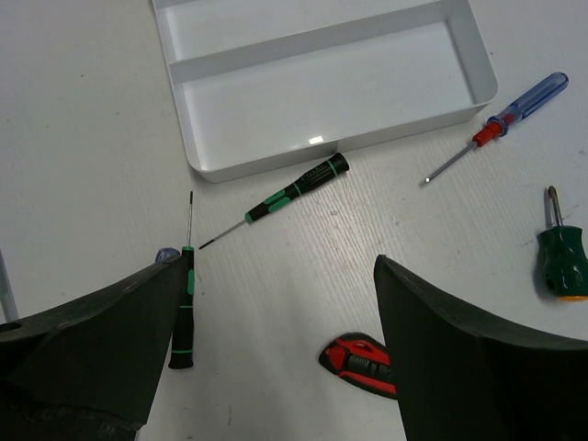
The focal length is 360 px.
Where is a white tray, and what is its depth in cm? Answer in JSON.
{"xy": [282, 83], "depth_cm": 33.3}
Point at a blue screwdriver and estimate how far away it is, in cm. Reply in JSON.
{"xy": [539, 96], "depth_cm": 31.9}
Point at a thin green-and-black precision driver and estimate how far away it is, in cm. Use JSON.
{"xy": [335, 165], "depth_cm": 30.8}
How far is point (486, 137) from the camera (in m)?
0.313
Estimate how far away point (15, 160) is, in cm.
32.6
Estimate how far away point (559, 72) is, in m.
0.322
